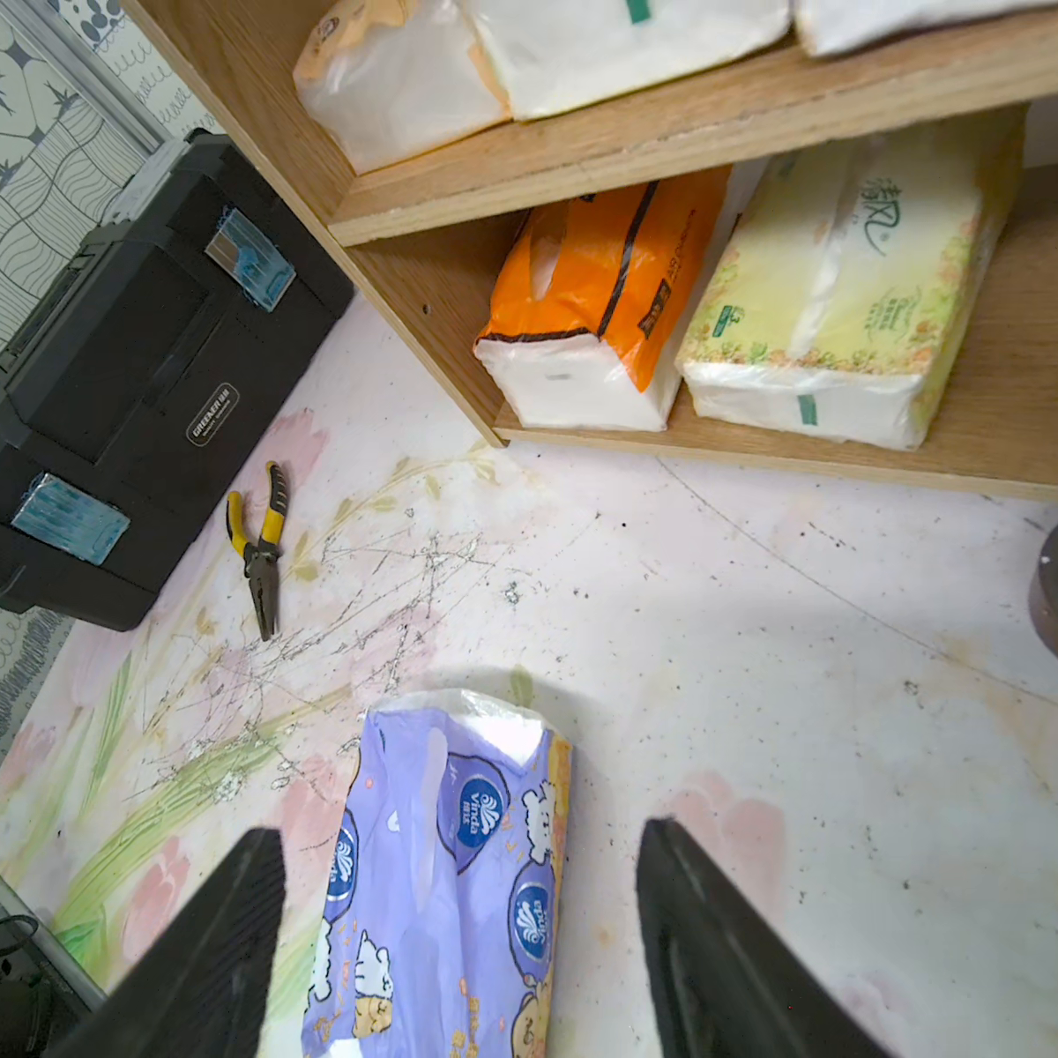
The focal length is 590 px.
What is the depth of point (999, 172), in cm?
22.1
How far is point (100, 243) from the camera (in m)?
0.528
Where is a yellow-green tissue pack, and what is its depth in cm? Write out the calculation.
Position in the image: (830, 321)
Opposite edges: (741, 217), (973, 302)
Apparent size = sqrt((973 - 741)^2 + (302 - 217)^2) = 247 px
Actual size ≈ 9.8 cm
Depth = focal length * actual size / apparent size = 590 * 9.8 / 247 = 23.4 cm
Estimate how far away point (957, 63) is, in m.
0.121
